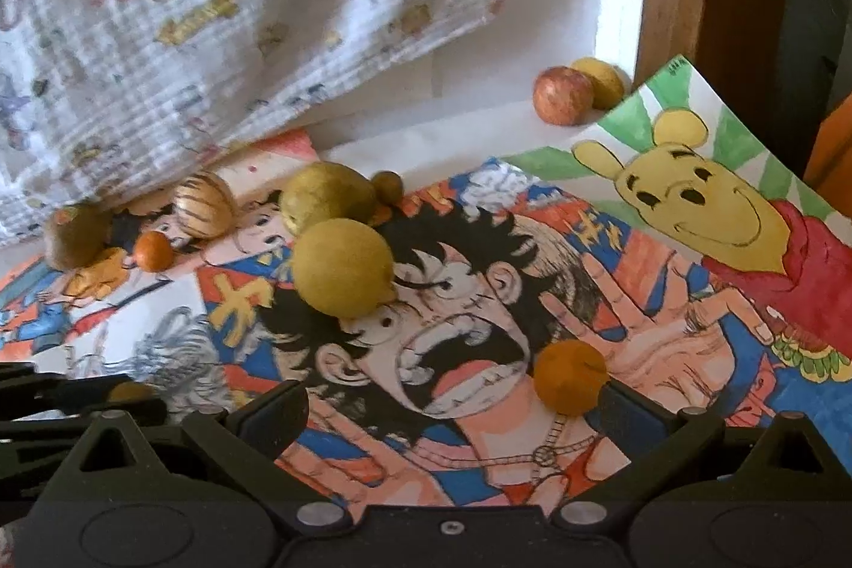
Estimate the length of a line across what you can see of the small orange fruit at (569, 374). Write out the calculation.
True size: about 3.7 cm
Endpoints: (552, 411), (585, 342)
Apparent size = sqrt((585 - 552)^2 + (411 - 342)^2) = 76 px
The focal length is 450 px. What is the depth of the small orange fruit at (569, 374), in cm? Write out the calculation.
Distance from the camera = focal length * true size / apparent size = 450 * 3.7 / 76 = 21.9 cm
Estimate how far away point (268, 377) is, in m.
0.231
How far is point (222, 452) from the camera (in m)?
0.069
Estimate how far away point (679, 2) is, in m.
0.355
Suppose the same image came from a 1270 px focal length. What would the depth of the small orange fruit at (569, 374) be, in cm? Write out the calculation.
Distance from the camera = focal length * true size / apparent size = 1270 * 3.7 / 76 = 61.8 cm
